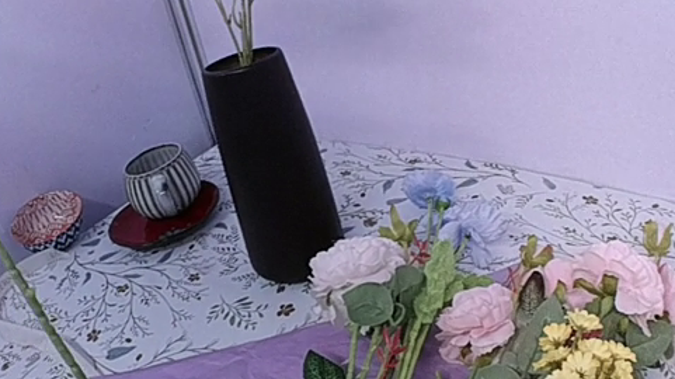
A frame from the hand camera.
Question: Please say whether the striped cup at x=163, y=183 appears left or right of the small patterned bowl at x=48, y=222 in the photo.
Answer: right

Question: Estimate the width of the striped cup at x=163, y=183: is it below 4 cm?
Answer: no

